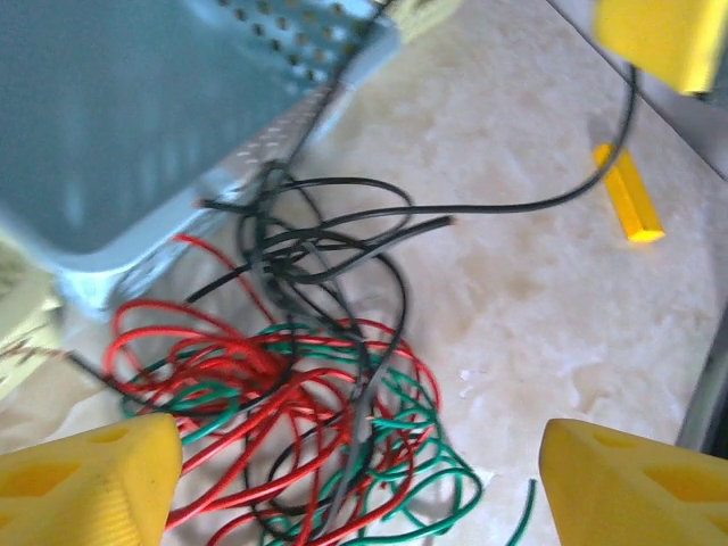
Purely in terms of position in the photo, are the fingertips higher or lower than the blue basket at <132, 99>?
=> lower
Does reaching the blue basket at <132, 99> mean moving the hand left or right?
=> left
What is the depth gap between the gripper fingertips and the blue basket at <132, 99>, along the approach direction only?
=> 20.4 centimeters
